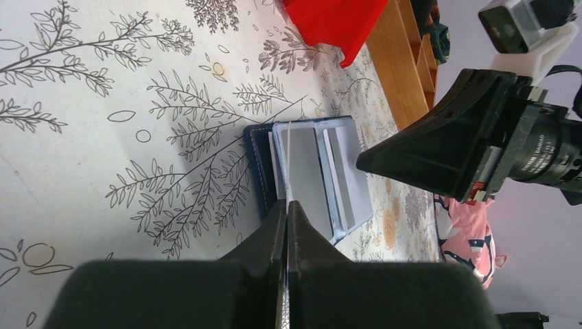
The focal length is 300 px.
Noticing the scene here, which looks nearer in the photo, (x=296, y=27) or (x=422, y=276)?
(x=422, y=276)

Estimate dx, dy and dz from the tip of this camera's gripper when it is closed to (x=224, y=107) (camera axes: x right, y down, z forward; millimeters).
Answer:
(-36, -52, 16)

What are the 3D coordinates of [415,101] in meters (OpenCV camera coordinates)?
(0.169, -0.091, 0.403)

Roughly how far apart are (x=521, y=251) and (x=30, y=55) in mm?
888

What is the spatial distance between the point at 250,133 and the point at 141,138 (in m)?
0.06

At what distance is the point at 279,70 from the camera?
214 mm

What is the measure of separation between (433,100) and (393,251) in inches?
9.87

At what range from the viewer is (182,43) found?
5.83 inches

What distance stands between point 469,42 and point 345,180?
1.793 feet

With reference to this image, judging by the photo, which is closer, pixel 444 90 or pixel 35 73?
pixel 35 73

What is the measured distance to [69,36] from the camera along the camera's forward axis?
10.7 centimetres

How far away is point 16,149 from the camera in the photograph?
0.09 metres

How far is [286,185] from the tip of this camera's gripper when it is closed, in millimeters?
33

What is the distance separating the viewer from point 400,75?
0.39m

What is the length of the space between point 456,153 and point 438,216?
39.3 centimetres

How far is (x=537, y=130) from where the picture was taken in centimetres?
21.6

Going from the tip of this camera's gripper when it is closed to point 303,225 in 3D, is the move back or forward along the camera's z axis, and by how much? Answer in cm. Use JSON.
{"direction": "back", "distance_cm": 4.4}

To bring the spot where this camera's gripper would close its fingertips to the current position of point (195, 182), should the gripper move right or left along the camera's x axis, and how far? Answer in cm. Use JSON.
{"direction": "left", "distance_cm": 4.5}

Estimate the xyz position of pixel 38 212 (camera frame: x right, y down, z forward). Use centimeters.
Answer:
(-8.2, 1.4, 9.4)

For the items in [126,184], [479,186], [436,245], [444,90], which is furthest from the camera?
[444,90]

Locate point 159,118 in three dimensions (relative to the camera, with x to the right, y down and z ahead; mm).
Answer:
(-60, -22, 133)

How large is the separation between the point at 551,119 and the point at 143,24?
280mm

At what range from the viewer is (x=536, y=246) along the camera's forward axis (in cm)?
66.3

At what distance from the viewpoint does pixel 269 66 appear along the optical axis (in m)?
0.20

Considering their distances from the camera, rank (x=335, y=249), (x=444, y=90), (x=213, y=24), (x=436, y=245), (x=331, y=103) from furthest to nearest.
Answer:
(x=444, y=90) > (x=436, y=245) > (x=331, y=103) > (x=213, y=24) > (x=335, y=249)

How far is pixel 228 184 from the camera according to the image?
161 millimetres
